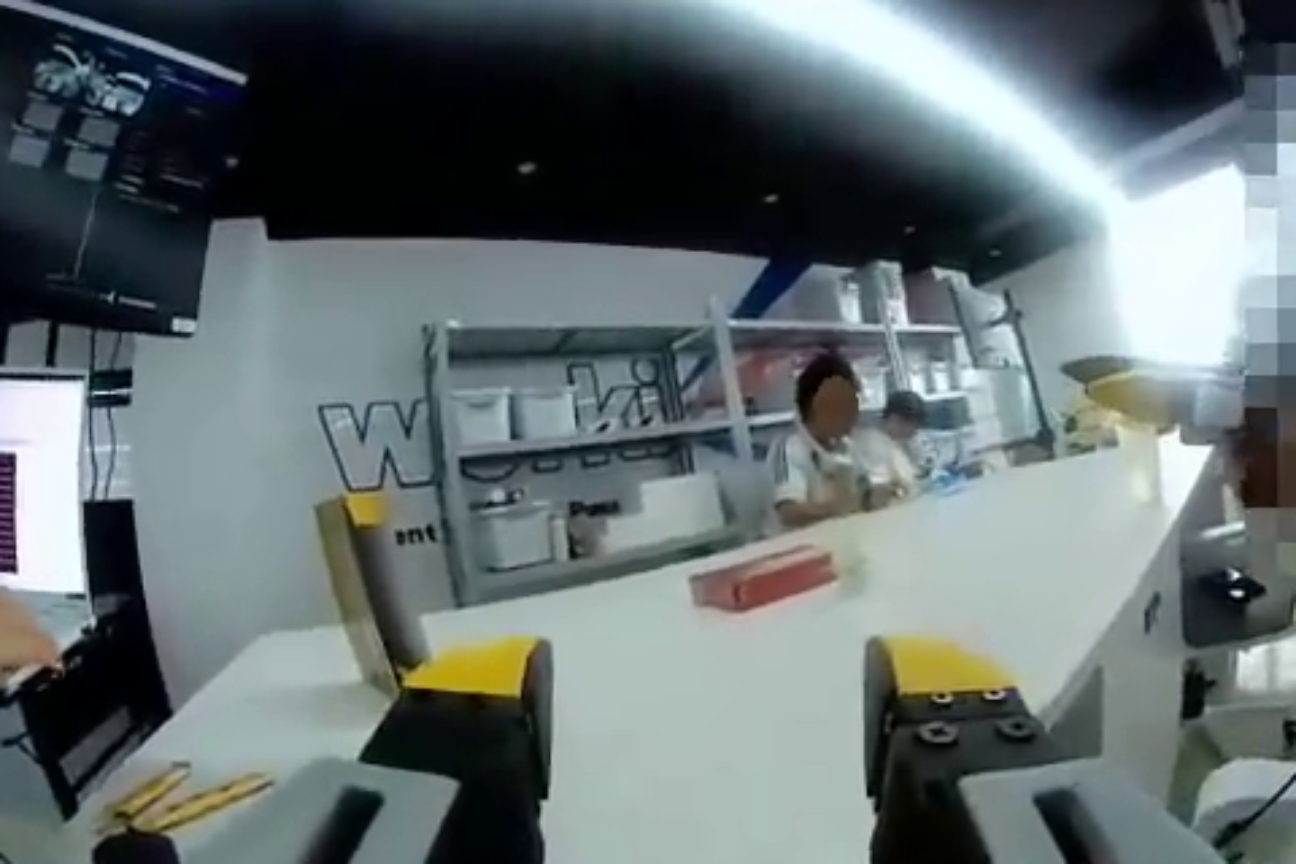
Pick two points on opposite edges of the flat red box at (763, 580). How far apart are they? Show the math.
True size: about 23.7 cm
Opposite edges: (695, 599), (833, 561)
Size in the image = sqrt((833 - 695)^2 + (599 - 561)^2) = 143 px
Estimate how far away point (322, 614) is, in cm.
203.8
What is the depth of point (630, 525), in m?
2.680
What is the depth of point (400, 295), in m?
2.721
